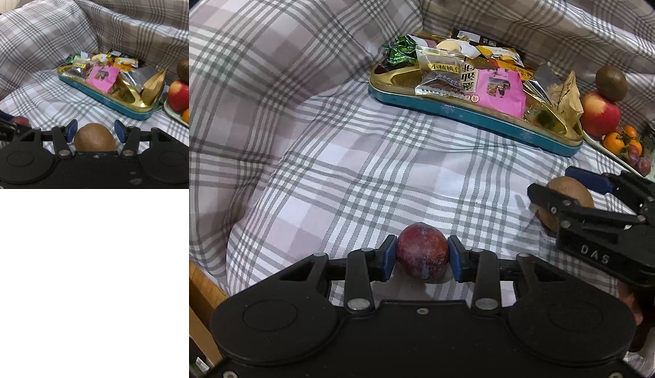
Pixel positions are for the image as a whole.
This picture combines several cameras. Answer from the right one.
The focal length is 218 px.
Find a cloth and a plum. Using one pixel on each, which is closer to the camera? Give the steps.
Cloth: pixel (370, 186), depth ~ 19.3 cm
Plum: pixel (422, 253), depth ~ 12.7 cm
Comparison: 12.7 < 19.3
Closer: plum
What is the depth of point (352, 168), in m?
0.203
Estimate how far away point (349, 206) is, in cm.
18.1
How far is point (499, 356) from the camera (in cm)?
3.9
